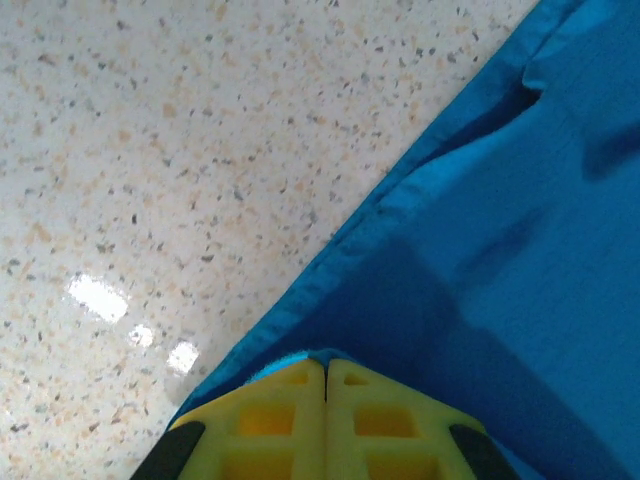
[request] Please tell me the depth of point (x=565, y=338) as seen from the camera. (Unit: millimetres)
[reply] 169 millimetres
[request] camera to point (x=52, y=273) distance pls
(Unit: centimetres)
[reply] 13.7 centimetres
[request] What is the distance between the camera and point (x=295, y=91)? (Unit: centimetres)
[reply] 13.5 centimetres
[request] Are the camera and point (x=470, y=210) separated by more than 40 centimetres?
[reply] no
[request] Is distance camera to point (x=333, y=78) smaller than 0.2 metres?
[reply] yes
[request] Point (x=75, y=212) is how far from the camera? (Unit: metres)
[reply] 0.134 metres
